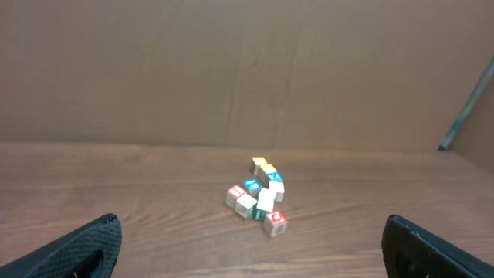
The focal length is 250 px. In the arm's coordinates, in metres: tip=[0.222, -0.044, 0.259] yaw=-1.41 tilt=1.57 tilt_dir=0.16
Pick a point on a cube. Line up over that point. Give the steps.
Cube: at (275, 223)
Going straight down, the gripper lands: below the image
Error right in the image ~ 0.092 m
Error up in the image ~ 0.254 m
Image right, in the arm's axes = (cos(yaw), sin(yaw)) = (cos(-1.41), sin(-1.41)) = (0.160, -0.987)
Image up, in the arm's axes = (-sin(yaw), cos(yaw)) = (0.987, 0.160)
Move = error right * image right + error up * image up = 0.092 * (0.160, -0.987) + 0.254 * (0.987, 0.160) = (0.265, -0.050) m
New position = tip + move = (0.222, -0.044) + (0.265, -0.050) = (0.487, -0.094) m
Length of the move = sqrt(0.265**2 + (-0.050)**2) = 0.270 m
Already lined up (within 0.02 m)? 0.270 >= 0.02, so no
